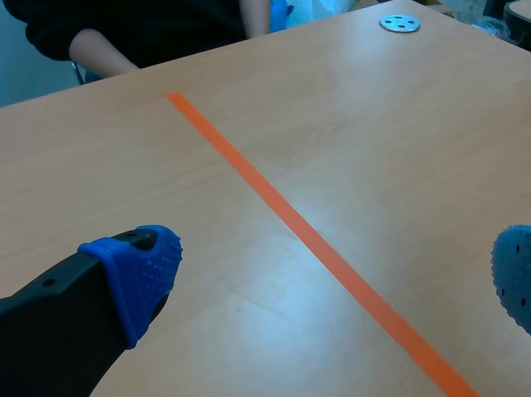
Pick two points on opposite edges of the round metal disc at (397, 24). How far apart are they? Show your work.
Real size: about 6.7 cm
Endpoints: (380, 24), (419, 24)
Size in the image = 419 - 380 = 39 px
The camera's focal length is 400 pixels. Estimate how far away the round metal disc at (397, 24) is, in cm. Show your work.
Depth = focal length * real size / size in the image = 400 * 6.7 / 39 = 68.7 cm
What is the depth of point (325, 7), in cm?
144.1
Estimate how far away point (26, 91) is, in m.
0.930
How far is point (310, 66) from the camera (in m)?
0.588
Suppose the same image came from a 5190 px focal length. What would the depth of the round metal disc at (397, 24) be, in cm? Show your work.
Depth = focal length * real size / size in the image = 5190 * 6.7 / 39 = 891.6 cm
